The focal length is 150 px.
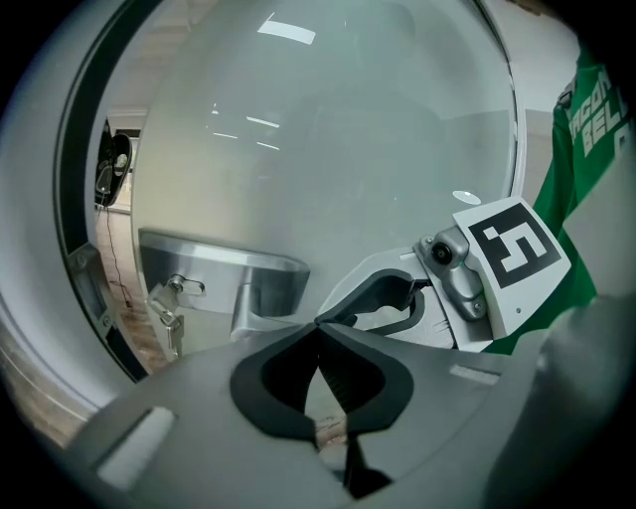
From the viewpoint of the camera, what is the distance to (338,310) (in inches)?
4.22

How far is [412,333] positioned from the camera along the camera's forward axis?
3.38 inches

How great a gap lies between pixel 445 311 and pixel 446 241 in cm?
5.1

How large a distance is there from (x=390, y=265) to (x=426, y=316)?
0.159ft

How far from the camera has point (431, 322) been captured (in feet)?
0.283

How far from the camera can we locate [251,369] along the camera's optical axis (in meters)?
0.055

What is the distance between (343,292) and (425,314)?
0.210 feet

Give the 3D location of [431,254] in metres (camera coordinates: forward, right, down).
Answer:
(0.102, 0.089, 0.002)

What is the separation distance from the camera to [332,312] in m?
0.107

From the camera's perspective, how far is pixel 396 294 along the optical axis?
0.127m

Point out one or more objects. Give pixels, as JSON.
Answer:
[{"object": "handle plate", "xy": [224, 270]}]

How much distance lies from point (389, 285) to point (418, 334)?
0.046 m

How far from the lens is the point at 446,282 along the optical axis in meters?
0.092

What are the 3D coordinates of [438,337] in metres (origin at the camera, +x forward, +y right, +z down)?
(0.079, 0.083, 0.060)

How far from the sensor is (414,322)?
3.53 inches
